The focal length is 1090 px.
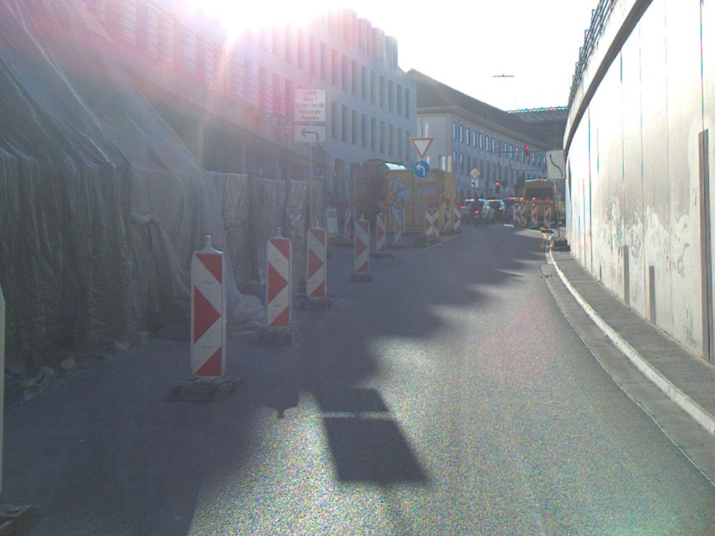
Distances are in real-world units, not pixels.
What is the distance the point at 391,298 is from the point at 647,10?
22.1 ft

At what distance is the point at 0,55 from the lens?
1170 cm

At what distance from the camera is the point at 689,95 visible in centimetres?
1118

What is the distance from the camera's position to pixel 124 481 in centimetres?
643

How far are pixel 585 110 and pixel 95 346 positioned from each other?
14.8 meters

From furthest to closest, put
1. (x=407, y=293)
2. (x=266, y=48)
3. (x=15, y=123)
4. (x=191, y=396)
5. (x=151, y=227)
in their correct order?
1. (x=266, y=48)
2. (x=407, y=293)
3. (x=151, y=227)
4. (x=15, y=123)
5. (x=191, y=396)

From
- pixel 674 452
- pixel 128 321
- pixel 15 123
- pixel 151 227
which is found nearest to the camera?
pixel 674 452

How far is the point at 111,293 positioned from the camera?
473 inches

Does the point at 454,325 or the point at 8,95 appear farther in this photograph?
the point at 454,325

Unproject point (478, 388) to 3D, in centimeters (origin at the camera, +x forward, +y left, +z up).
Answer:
(980, -109, -104)

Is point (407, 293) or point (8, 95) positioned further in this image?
point (407, 293)

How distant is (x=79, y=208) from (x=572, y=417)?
219 inches

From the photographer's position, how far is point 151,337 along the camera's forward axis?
13.2m

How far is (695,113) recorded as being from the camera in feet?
35.6

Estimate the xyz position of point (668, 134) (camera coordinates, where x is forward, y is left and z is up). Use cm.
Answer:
(1246, -366, 149)

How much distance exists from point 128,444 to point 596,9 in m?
17.0

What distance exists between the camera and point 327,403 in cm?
896

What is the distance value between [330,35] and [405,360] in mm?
70070

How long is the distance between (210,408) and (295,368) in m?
2.21

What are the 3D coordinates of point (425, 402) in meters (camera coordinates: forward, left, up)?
(9.06, -0.57, -1.06)

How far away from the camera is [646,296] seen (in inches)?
571

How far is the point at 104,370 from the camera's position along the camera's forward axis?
10.9 meters

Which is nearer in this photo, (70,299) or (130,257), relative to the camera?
(70,299)
